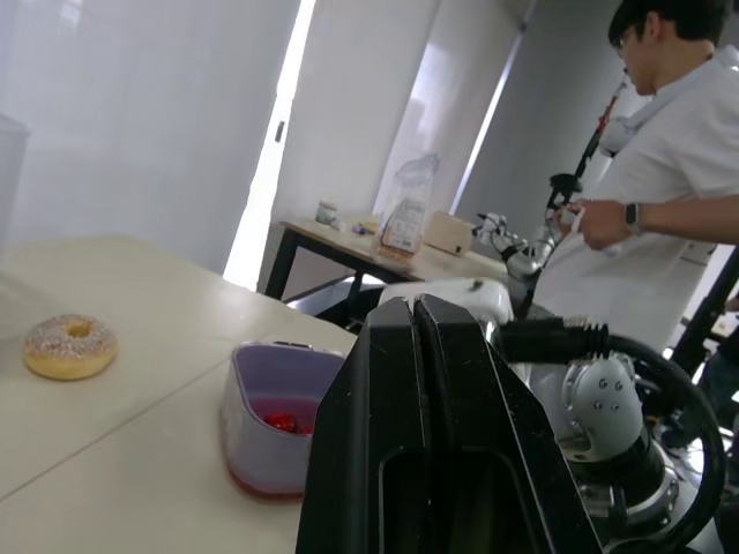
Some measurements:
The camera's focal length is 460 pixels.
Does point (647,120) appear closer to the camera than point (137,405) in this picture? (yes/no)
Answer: no
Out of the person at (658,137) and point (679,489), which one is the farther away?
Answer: the person at (658,137)
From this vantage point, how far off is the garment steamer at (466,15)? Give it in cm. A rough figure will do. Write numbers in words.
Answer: not in this picture
